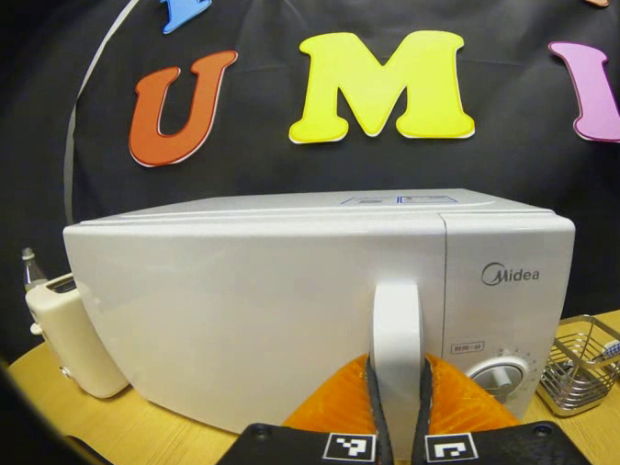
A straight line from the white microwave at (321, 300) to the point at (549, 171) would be 51.6 cm long.
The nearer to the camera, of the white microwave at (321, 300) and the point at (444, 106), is the white microwave at (321, 300).
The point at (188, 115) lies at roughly 55.3 cm from the camera.
